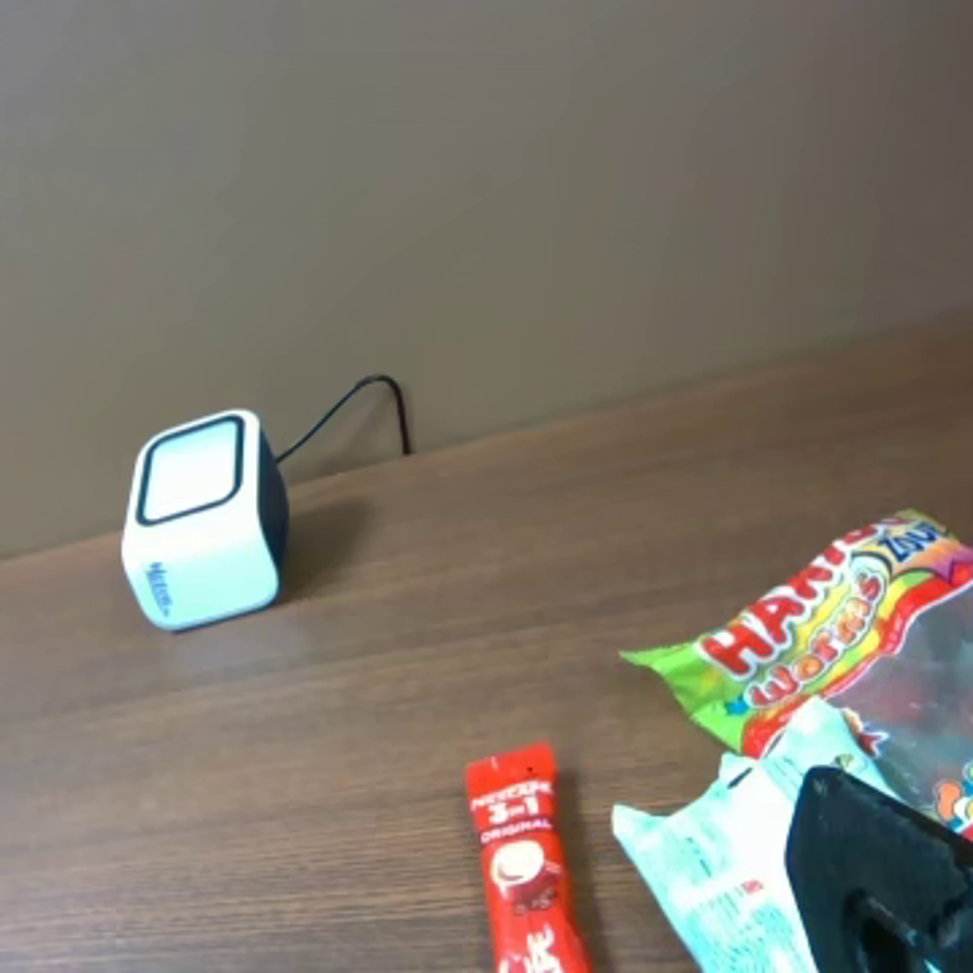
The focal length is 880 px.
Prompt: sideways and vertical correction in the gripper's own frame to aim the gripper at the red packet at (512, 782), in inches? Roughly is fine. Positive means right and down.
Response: 2, 6

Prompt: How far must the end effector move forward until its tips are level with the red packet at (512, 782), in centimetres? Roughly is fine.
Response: 17

